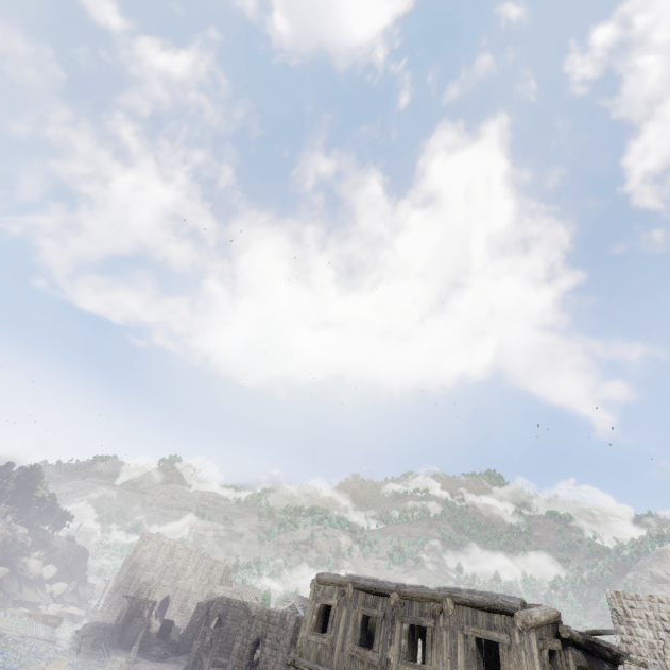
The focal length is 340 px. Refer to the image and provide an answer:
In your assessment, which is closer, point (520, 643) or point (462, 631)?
point (520, 643)

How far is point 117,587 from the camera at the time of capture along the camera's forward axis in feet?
192

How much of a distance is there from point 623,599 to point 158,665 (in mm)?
41681

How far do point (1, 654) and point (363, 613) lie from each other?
45662 mm

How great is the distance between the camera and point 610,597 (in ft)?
65.9

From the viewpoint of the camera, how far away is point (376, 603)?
491 inches

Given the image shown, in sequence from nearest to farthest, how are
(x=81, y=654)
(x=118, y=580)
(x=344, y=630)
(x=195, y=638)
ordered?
(x=344, y=630)
(x=81, y=654)
(x=195, y=638)
(x=118, y=580)

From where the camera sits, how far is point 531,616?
9359 millimetres

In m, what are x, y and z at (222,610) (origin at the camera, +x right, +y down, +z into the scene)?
(-15.73, 39.25, 46.30)

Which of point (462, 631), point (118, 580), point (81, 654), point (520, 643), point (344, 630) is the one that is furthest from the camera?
point (118, 580)

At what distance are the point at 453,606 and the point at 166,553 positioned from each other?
69.6 meters

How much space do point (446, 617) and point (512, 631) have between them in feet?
6.66

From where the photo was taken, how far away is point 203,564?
7088 cm

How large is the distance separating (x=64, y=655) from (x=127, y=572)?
20483 millimetres

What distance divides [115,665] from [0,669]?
9.19 m

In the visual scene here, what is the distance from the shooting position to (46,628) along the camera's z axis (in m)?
44.1

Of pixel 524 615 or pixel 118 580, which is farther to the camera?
pixel 118 580

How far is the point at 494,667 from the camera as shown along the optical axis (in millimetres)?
10609

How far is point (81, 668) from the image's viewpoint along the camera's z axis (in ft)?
111

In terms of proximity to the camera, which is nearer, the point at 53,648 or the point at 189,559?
the point at 53,648

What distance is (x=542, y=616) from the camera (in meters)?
9.74

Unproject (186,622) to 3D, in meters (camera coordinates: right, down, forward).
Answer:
(-26.25, 51.88, 58.47)

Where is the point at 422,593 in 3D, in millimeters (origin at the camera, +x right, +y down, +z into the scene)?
(2984, 9106, 11484)
